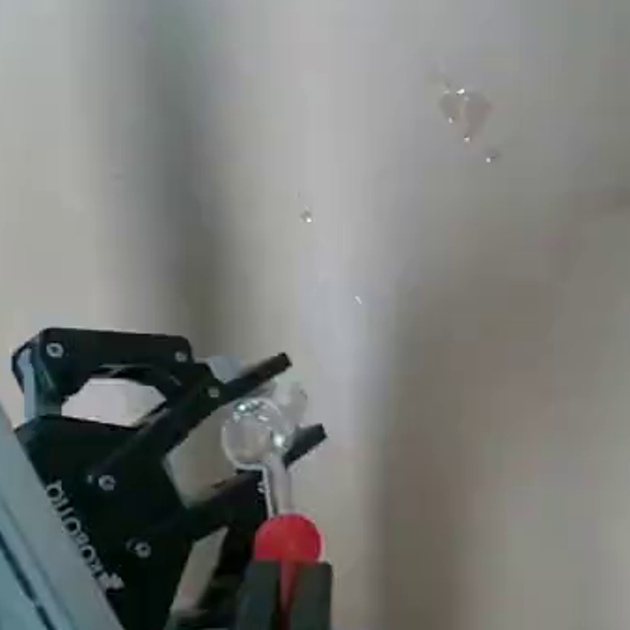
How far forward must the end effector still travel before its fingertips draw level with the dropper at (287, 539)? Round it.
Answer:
About 0.01 meters.
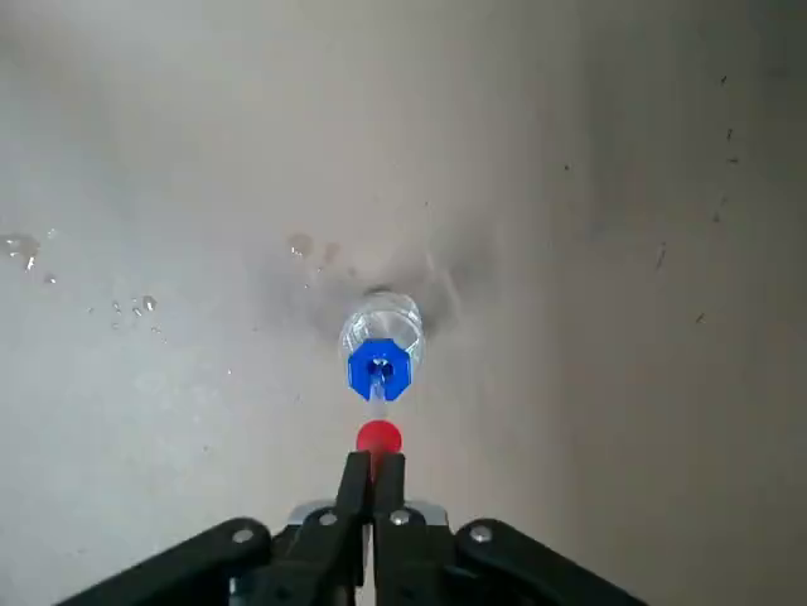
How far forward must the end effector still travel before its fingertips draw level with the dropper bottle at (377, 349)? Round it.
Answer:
About 0.12 meters.
